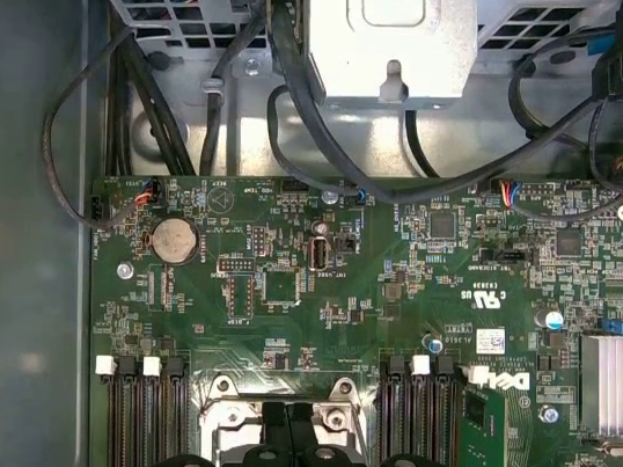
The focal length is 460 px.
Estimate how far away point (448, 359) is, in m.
0.191
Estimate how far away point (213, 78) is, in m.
0.225
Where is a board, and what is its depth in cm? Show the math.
Pixel: (299, 291)
Edge pixels: (91, 334), (580, 347)
Size in pixels = sqrt((580 - 91)**2 + (347 - 334)**2) = 489 px
Real size ~ 22.5 cm
Depth = focal length * real size / size in pixels = 460 * 22.5 / 489 = 21.2 cm
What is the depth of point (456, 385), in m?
0.202
